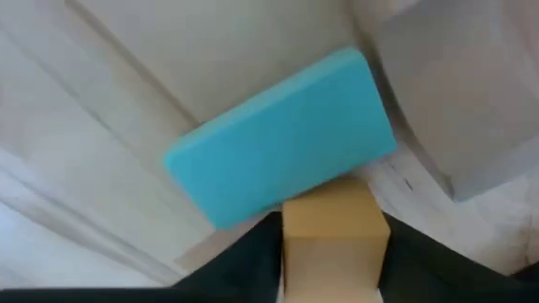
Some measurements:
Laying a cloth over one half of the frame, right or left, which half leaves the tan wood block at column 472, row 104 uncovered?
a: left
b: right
a
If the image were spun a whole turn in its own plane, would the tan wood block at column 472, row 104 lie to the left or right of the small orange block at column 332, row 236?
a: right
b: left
a
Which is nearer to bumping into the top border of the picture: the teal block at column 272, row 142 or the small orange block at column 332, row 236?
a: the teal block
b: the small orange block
a
